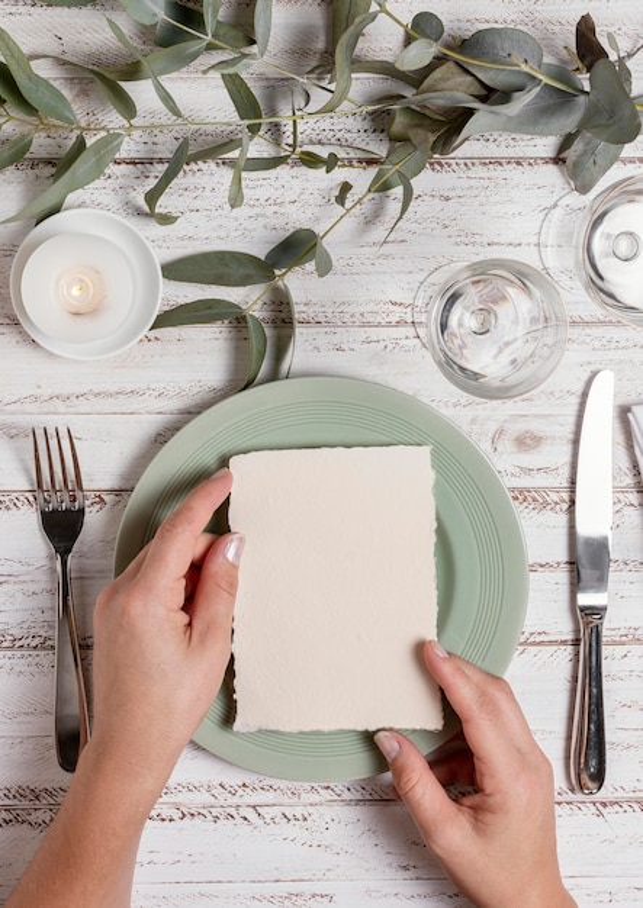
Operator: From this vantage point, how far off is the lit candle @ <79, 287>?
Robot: The camera is 75.3 centimetres from the lit candle @ <79, 287>.
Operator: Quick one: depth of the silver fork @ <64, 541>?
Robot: I'd say 78.4 centimetres.
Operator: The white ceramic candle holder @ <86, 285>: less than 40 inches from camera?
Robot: yep
